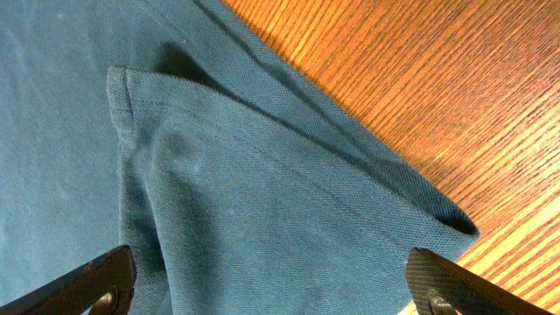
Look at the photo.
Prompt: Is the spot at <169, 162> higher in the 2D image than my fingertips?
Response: Yes.

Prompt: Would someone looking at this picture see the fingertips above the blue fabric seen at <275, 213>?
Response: No.

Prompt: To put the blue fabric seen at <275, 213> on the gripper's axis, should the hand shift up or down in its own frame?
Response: Down.

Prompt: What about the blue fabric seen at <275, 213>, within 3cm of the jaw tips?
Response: No.

